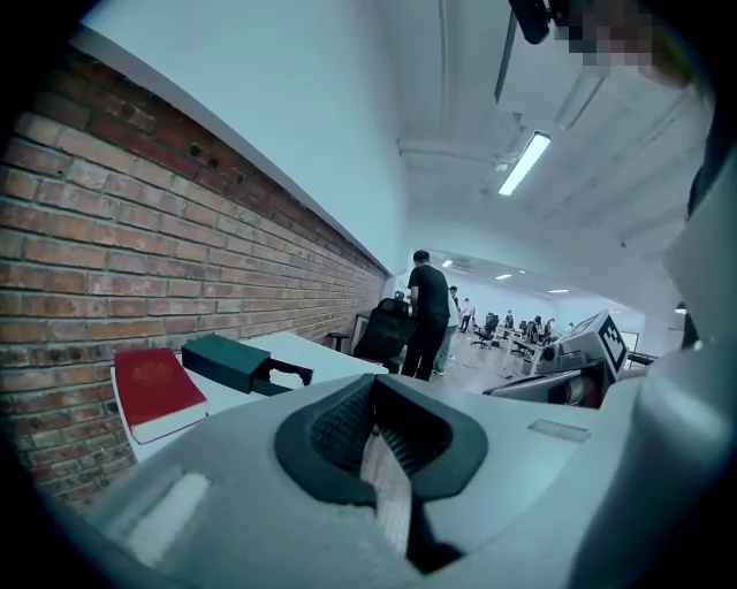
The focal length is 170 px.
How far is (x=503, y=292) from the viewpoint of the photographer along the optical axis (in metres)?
4.647

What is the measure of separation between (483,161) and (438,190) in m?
1.292

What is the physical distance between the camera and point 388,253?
232.8 centimetres

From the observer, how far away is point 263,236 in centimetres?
65.4

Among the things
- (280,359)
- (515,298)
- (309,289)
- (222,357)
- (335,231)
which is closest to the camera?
(222,357)

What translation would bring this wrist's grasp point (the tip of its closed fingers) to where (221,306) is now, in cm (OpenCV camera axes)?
(-56.5, 0.2, 42.2)

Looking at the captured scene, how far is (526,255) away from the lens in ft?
8.482

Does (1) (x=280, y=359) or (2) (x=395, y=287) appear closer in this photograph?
(1) (x=280, y=359)

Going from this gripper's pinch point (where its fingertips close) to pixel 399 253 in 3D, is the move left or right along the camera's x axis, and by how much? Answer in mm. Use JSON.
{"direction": "right", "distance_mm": 519}

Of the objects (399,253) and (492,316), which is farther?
(492,316)

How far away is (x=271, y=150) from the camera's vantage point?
0.422 metres

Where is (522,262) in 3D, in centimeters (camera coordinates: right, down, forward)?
(282.1, -54.0, 260.5)

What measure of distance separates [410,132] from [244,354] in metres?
2.498

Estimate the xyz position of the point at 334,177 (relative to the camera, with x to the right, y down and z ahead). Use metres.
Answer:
(-0.186, -0.592, 0.794)

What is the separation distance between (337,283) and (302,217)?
0.684 m

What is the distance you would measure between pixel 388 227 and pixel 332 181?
4.416ft

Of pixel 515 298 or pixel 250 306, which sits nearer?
pixel 250 306

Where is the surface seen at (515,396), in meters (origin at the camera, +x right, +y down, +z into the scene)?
(0.129, 0.094, 0.114)

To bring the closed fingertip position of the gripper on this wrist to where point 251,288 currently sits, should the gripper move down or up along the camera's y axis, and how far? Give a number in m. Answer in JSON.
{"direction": "up", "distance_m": 0.069}

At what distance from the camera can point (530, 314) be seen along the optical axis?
428.0cm

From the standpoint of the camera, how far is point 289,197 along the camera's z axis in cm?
72.4

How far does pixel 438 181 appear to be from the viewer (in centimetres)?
248.7

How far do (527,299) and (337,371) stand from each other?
6.284m

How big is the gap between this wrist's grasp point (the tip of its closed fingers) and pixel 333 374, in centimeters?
59.6

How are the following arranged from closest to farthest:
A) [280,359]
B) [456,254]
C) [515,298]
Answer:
[280,359] → [456,254] → [515,298]

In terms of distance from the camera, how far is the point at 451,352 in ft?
12.004

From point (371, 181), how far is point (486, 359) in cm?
435.3
